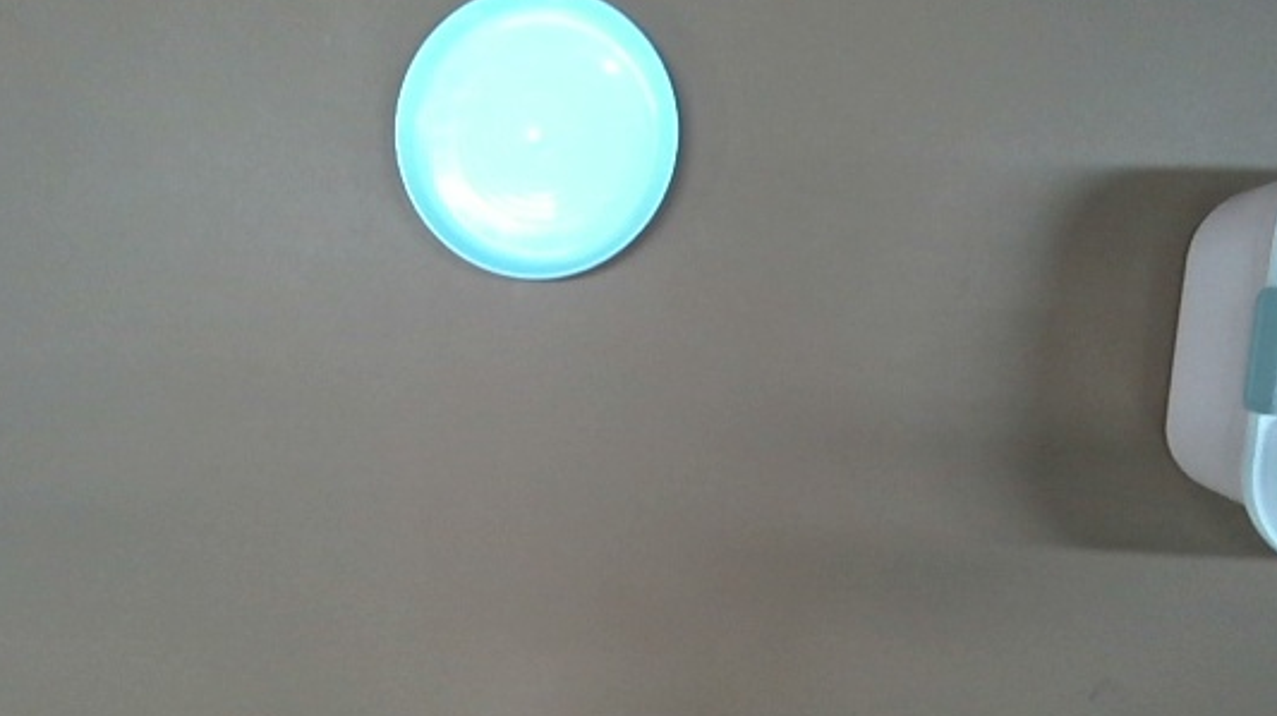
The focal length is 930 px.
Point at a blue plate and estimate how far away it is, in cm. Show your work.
Position in the image: (537, 135)
Edges: (394, 131), (679, 131)
Span in pixels = 679 − 394 = 285 px
Physical span ≈ 18.9 cm
Distance = focal length × physical span ÷ span in pixels = 930 × 18.9 ÷ 285 = 61.7 cm
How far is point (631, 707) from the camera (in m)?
0.678
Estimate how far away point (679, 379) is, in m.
0.642
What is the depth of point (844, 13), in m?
0.601
